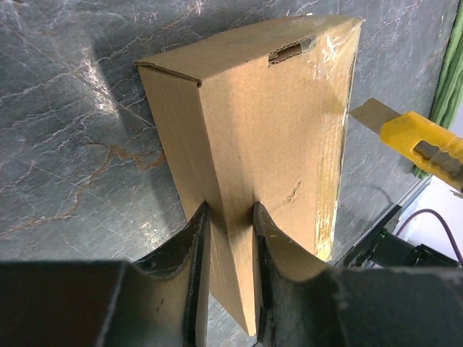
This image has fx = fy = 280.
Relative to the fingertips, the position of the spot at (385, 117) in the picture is higher.
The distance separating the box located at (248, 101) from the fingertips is 6.4 centimeters.
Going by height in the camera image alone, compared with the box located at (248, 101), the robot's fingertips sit lower.
